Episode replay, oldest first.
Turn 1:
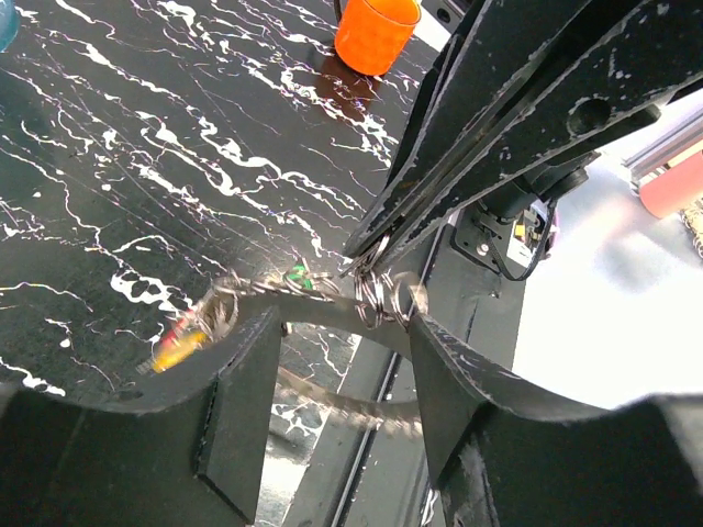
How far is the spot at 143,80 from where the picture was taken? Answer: 423 mm
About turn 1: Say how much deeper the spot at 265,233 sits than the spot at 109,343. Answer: 92 mm
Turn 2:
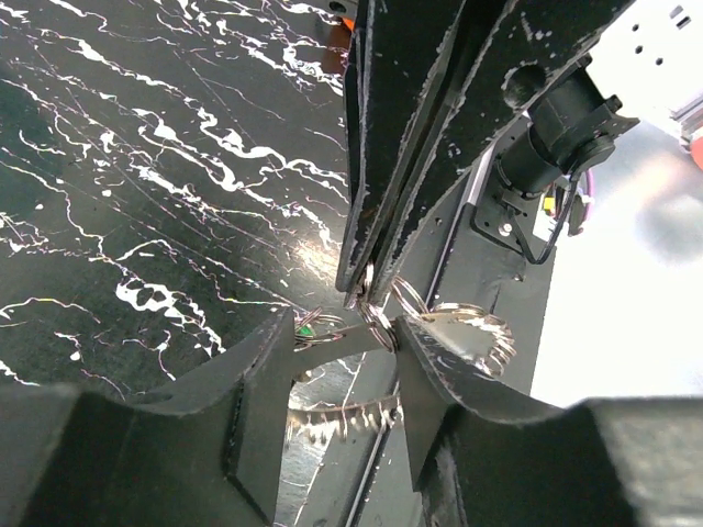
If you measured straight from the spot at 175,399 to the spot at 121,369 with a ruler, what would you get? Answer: 279 mm
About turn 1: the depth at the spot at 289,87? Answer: 501 mm
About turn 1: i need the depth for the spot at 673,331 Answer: 587 mm
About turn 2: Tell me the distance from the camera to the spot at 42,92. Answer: 371 mm
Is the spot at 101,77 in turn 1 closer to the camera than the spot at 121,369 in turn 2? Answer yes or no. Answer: no
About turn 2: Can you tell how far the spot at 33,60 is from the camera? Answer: 380 mm
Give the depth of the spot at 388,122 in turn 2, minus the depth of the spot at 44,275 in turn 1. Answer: -213 mm
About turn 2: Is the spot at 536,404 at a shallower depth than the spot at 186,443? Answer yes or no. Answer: no
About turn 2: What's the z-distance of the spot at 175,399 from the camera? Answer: 73 mm
